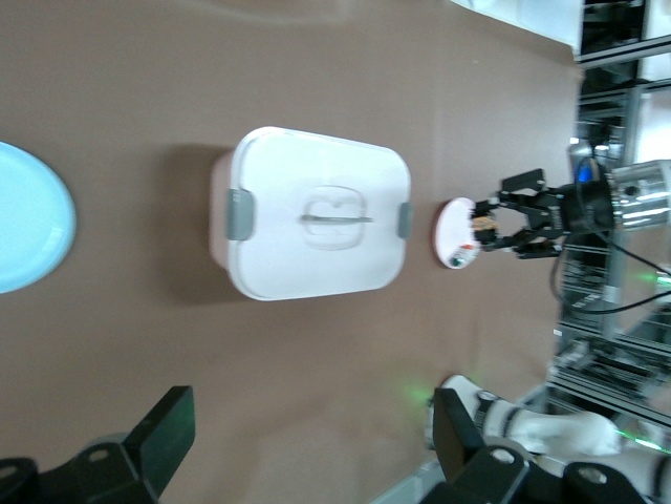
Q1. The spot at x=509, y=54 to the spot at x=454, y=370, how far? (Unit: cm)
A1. 89.3 centimetres

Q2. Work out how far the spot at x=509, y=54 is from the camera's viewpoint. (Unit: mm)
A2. 1110 millimetres

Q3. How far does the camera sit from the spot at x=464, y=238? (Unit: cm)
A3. 107.8 centimetres

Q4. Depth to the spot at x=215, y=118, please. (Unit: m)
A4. 0.640 metres

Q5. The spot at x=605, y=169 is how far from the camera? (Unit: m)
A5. 0.515 metres

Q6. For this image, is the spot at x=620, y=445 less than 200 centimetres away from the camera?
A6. yes

